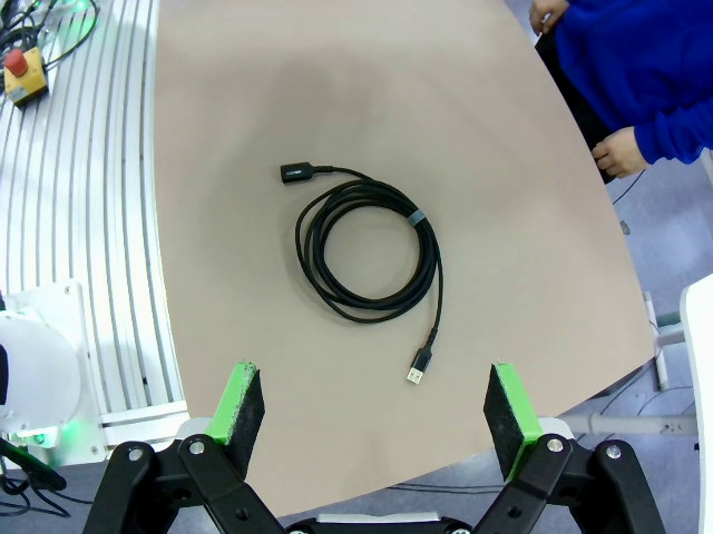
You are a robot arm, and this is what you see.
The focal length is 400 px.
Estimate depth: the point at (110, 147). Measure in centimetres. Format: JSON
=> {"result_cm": 51.8}
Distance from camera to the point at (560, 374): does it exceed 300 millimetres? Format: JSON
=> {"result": true}
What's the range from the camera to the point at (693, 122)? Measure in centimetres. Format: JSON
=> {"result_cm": 47.5}
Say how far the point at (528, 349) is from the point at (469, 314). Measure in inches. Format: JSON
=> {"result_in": 3.4}
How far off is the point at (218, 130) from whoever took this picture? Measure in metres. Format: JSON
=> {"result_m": 0.406}
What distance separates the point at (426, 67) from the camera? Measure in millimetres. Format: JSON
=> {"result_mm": 498}
